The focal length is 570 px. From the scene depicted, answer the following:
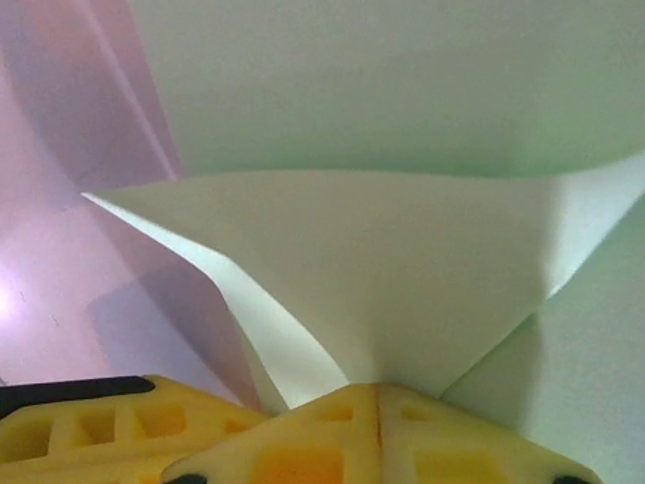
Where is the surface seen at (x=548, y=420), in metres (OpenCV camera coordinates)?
(0.027, 0.021, 0.067)

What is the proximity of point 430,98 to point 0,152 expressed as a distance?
0.21 metres

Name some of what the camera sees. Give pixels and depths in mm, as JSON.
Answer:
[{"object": "sheet", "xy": [431, 55], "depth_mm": 58}]

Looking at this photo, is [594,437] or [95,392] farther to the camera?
[95,392]

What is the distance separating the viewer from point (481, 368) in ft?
0.24

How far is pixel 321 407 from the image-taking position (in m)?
0.08

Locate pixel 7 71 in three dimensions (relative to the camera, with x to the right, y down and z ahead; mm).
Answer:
(-93, -51, 173)

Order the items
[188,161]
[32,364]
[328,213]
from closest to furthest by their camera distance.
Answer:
[328,213]
[188,161]
[32,364]

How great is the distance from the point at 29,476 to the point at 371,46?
96 millimetres

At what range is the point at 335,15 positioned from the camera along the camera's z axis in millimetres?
66

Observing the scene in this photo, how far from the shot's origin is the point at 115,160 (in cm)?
13.9

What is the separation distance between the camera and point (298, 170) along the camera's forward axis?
0.273ft

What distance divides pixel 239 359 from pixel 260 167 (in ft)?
0.18

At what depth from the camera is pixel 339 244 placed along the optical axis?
8.3 centimetres

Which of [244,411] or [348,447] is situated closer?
[348,447]

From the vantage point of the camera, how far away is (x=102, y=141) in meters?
0.14

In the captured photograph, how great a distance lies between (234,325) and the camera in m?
0.12

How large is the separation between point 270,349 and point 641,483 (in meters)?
0.07
